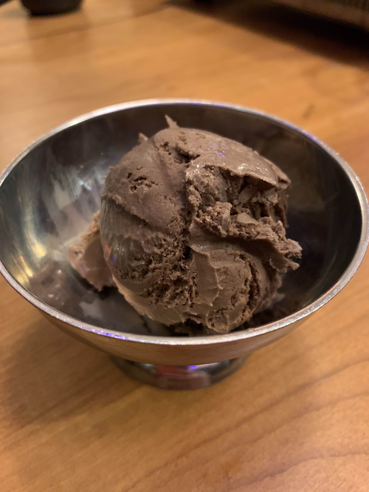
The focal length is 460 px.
Q: will need to grip the chocolate ice cream scoop at x=196, y=228, how wide is it
A) 13.9 cm
B) 6.8 cm
C) 1.6 cm
D) 3.3 cm
A: B
